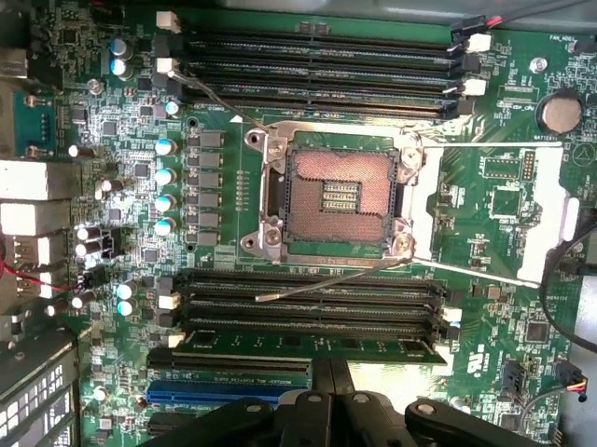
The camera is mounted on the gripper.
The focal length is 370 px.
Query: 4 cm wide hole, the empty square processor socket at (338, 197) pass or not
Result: no
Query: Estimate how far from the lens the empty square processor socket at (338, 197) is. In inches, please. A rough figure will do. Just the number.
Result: 8
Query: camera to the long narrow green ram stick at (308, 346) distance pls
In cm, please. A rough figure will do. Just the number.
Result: 19
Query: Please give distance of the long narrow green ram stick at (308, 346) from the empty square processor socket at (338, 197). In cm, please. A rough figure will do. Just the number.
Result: 8
